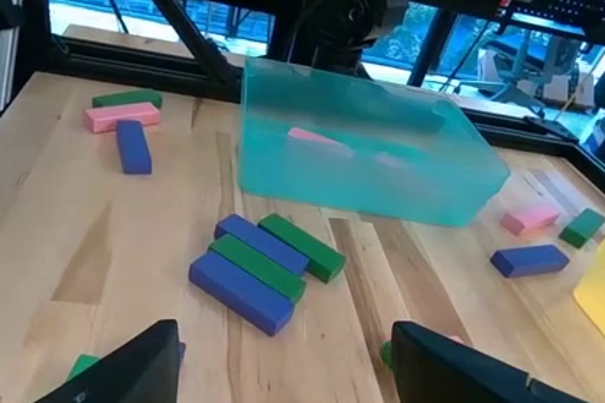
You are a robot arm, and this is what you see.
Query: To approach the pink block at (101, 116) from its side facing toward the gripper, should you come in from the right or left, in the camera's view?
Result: right
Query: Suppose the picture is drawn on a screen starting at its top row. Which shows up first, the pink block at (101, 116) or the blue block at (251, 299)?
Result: the pink block
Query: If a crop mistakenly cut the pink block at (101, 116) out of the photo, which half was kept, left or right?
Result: right
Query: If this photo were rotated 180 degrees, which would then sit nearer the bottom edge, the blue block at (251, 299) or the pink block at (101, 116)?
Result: the pink block
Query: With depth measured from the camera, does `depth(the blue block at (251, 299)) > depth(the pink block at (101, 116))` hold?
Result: no
